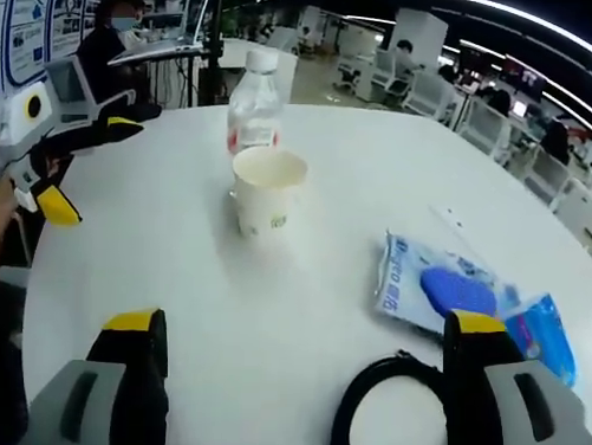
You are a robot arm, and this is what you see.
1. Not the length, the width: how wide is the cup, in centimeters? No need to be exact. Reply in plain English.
6 cm wide.
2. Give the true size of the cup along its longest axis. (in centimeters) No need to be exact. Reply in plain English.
Somewhere around 9 cm.
